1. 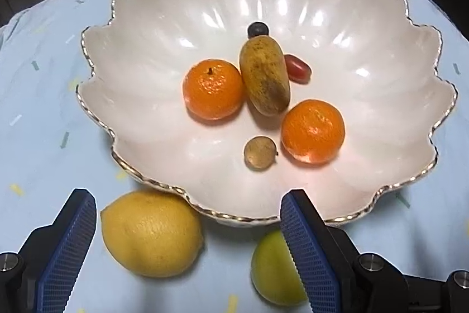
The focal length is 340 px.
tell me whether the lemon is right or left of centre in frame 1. left
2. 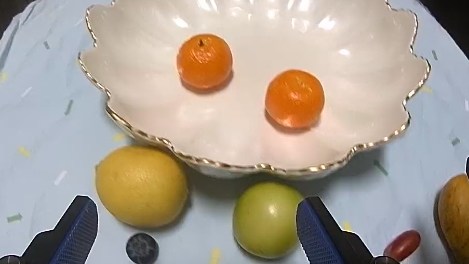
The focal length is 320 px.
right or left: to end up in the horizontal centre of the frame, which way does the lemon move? right
